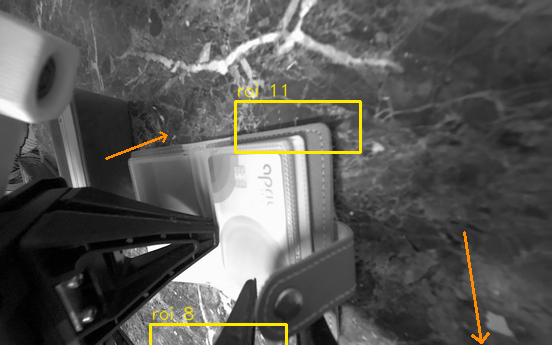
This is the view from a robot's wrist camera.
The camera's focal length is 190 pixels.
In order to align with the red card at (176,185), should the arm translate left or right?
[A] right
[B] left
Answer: [B] left
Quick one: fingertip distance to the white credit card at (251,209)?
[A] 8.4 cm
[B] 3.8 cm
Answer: [B] 3.8 cm
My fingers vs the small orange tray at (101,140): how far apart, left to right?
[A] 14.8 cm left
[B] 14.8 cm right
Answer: [A] 14.8 cm left
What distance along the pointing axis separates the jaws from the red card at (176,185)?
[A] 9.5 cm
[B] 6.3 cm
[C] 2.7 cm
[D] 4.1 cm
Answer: [B] 6.3 cm
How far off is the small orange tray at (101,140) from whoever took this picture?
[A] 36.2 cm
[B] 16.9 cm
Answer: [B] 16.9 cm
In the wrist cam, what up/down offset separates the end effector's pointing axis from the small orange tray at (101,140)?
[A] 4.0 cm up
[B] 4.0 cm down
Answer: [A] 4.0 cm up
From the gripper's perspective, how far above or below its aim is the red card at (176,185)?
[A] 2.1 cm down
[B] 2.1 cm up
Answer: [B] 2.1 cm up
